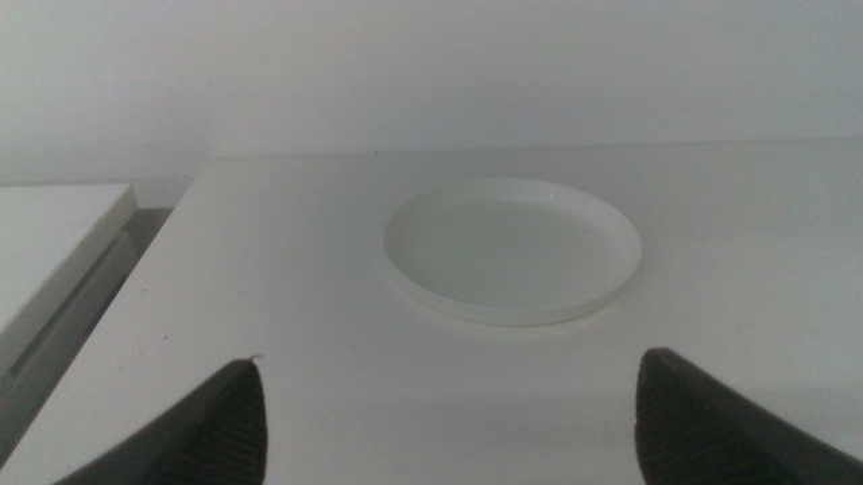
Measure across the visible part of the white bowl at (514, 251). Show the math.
Actual size ≈ 17.9 cm
Edges: (386, 251), (639, 251)
Size in pixels = 639 − 386 = 253 px
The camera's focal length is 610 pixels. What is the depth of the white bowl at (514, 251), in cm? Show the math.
Distance from the camera = focal length × actual size / size in pixels = 610 × 17.9 / 253 = 43.2 cm
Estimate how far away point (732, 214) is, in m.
0.504
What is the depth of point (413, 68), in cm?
58.2
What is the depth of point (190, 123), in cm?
59.9
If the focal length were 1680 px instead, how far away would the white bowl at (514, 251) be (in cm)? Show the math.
Distance from the camera = focal length × actual size / size in pixels = 1680 × 17.9 / 253 = 118.9 cm
